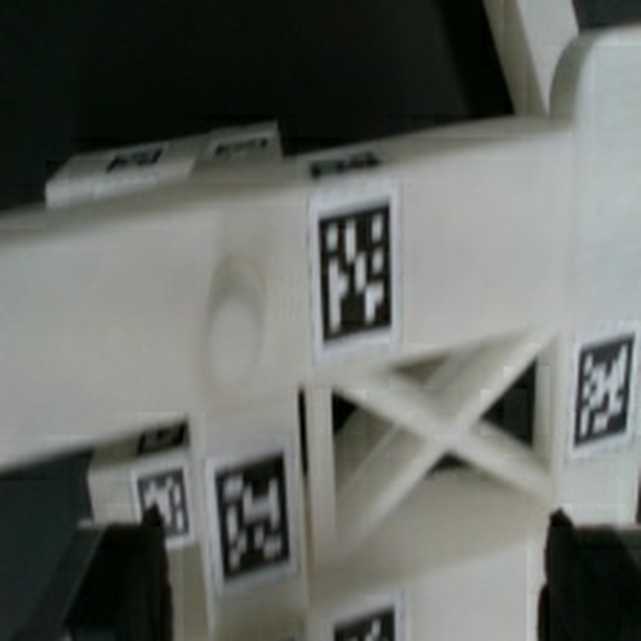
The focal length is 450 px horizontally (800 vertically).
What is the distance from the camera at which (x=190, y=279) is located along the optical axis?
0.392ft

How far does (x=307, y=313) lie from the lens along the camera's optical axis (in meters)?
0.128

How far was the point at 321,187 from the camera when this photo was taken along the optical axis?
123 mm

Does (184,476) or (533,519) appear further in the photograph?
(184,476)

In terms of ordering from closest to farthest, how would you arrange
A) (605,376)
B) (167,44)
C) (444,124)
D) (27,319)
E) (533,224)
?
1. (27,319)
2. (533,224)
3. (605,376)
4. (167,44)
5. (444,124)

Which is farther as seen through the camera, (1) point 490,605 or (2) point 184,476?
(2) point 184,476

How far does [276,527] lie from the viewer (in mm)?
141

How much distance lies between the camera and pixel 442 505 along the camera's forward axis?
0.548ft

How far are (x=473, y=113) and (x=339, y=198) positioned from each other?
124mm

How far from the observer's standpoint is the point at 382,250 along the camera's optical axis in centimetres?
12.9

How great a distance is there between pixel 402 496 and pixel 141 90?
0.146m

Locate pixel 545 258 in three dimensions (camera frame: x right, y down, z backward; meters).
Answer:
(0.068, -0.010, -0.140)

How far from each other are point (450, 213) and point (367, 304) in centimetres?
2.8

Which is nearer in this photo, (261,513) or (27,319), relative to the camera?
(27,319)

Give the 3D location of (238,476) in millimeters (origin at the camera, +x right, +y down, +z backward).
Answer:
(-26, 27, -136)

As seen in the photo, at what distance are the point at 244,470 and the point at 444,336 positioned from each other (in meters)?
0.065

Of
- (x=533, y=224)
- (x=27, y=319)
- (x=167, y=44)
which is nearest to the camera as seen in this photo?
(x=27, y=319)

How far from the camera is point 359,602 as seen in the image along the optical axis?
0.487ft

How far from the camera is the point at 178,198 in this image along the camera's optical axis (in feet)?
0.390

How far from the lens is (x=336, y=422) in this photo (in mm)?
236

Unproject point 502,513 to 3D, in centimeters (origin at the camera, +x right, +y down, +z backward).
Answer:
(6.3, 4.0, -16.2)

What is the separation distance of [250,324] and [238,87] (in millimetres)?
111

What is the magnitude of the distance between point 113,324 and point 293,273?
4.7 centimetres
